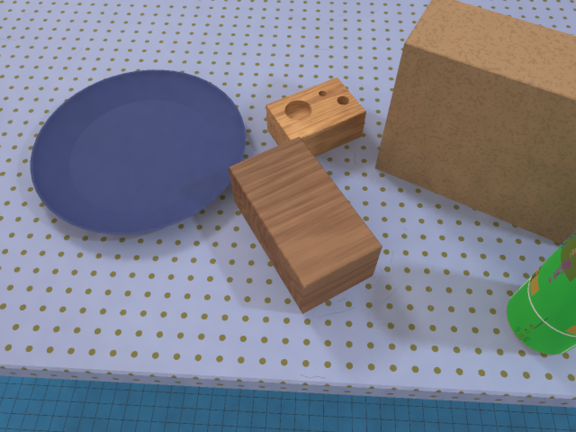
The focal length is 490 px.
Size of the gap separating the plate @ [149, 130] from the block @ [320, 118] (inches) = 1
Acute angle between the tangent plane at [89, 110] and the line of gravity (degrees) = 67
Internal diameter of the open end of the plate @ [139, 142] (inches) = 7
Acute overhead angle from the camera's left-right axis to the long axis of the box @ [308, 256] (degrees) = 61
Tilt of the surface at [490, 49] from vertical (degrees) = 90
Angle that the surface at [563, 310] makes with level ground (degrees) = 90
